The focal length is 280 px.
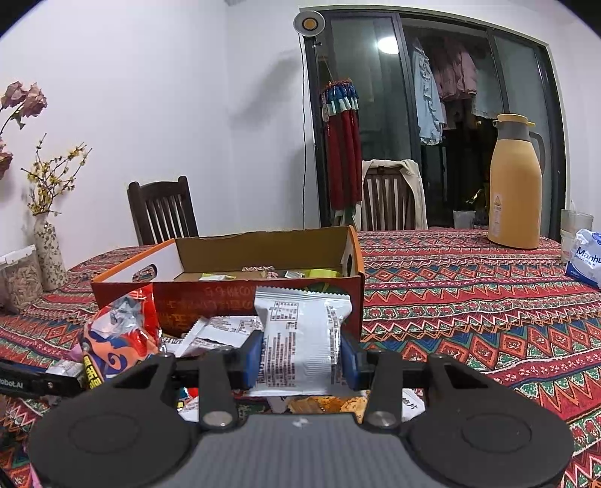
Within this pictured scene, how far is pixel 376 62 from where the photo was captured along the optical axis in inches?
65.55

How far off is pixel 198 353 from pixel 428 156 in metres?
3.35

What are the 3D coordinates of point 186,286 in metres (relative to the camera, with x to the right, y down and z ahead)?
(-0.111, 0.015, 0.253)

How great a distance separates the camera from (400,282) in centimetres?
38.7

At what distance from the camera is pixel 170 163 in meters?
1.16

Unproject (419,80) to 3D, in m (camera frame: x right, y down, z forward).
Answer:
(1.050, -1.698, 1.900)

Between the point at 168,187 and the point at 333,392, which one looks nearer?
the point at 333,392

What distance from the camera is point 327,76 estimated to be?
169.4 cm

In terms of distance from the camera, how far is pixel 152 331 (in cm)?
21.2

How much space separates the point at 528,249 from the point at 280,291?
0.61 m

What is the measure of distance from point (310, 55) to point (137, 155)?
142.6 cm

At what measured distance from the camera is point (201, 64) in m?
1.28

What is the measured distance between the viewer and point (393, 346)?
245mm

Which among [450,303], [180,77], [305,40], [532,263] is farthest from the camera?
[305,40]

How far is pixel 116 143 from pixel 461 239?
115.7 centimetres

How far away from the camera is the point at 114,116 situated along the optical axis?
2.444 feet

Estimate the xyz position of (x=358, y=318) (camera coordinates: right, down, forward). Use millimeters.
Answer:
(52, 43, 248)

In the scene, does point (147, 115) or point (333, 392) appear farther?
point (147, 115)

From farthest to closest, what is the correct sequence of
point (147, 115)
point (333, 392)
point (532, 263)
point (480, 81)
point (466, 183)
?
point (466, 183) > point (480, 81) > point (147, 115) > point (532, 263) > point (333, 392)

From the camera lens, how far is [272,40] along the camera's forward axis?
1568 mm

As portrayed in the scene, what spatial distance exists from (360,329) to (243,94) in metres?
2.05

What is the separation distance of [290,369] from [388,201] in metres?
1.62

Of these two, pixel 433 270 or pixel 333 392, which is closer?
pixel 333 392
